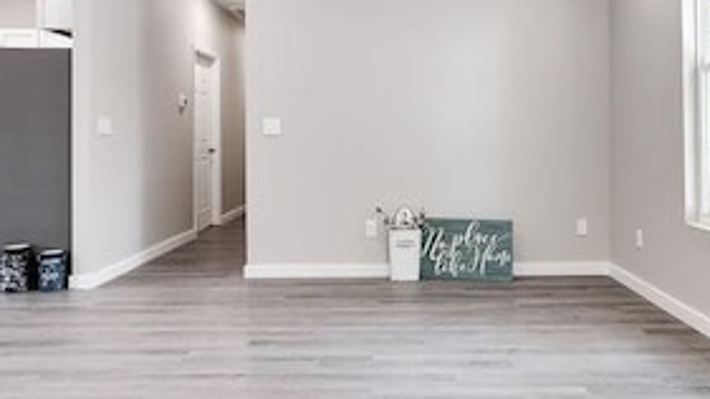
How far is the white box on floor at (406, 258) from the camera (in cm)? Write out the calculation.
Opposite edges: (404, 228), (404, 281)
True size ≈ 37.9 cm
Size in pixels = 281 − 228 = 53 px
Focal length ≈ 640 px
Depth = focal length × true size / size in pixels = 640 × 37.9 / 53 = 457.7 cm
